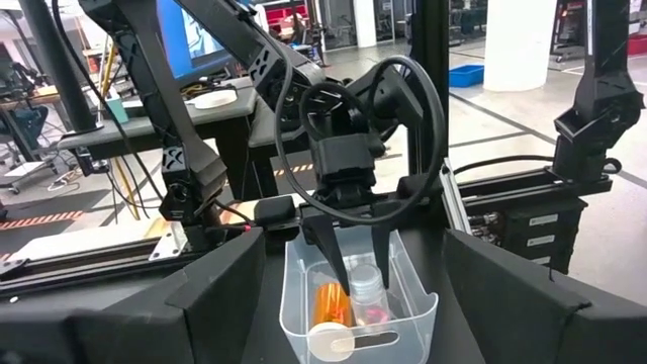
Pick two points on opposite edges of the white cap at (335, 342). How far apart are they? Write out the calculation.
Physical size ≈ 4.1 cm
Edges: (307, 342), (354, 342)
Apparent size = 354 − 307 = 47 px
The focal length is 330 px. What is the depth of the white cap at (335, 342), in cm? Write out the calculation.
Depth = focal length × physical size / apparent size = 330 × 4.1 / 47 = 28.8 cm
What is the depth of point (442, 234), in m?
0.470
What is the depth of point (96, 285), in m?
0.492
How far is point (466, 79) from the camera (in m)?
3.837
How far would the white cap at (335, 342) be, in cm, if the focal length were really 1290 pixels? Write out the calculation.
Depth = focal length × physical size / apparent size = 1290 × 4.1 / 47 = 112.5 cm
